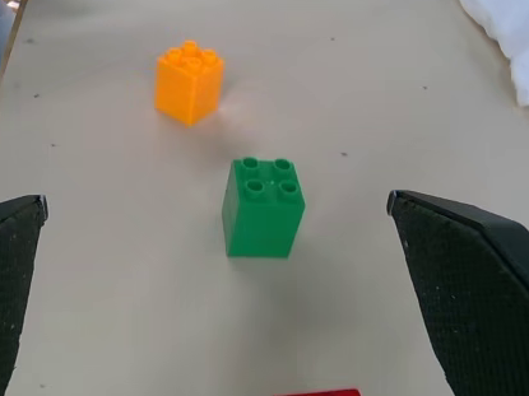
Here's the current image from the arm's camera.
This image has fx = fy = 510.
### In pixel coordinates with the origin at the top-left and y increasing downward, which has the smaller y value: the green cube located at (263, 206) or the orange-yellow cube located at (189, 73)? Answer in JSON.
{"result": "the orange-yellow cube"}

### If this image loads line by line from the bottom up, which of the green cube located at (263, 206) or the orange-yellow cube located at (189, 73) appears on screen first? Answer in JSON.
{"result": "the green cube"}

